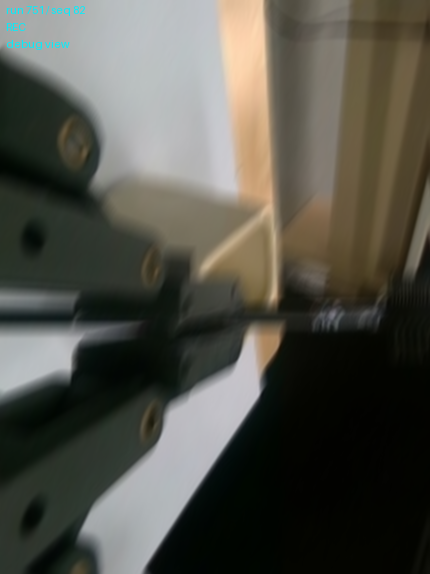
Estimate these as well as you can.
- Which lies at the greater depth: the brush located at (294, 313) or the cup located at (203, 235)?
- The cup is further away.
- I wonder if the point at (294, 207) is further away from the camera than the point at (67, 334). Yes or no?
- yes
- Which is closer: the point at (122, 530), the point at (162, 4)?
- I'd say the point at (162, 4).
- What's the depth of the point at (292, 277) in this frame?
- Approximately 201.8 cm.
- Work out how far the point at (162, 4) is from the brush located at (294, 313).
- About 23.5 cm apart.
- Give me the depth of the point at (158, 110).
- The depth is 27.2 cm.
